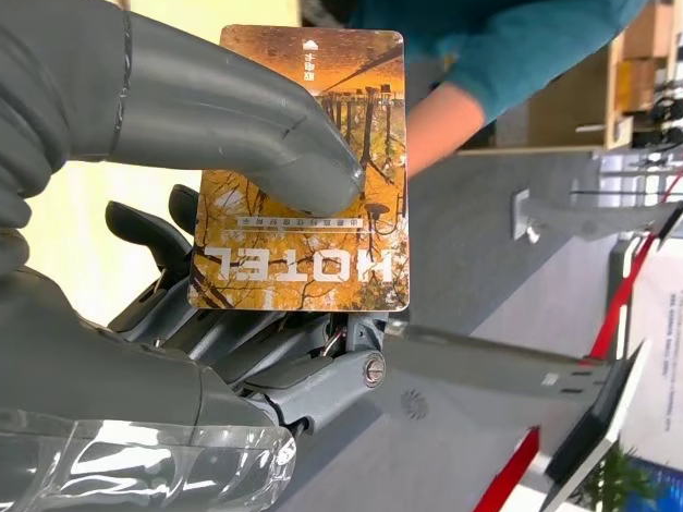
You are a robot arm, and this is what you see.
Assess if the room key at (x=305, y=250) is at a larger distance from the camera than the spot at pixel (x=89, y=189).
Nope
